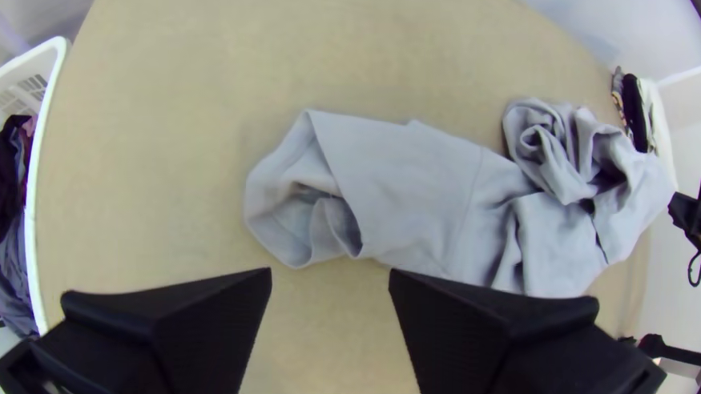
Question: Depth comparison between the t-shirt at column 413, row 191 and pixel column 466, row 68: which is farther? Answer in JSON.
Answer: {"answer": "pixel column 466, row 68"}

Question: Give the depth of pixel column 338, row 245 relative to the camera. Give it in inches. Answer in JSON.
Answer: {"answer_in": 7.0}

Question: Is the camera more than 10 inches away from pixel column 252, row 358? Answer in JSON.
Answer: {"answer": false}

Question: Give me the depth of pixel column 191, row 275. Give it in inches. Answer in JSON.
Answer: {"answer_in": 6.6}

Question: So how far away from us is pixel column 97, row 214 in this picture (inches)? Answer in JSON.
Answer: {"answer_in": 5.9}

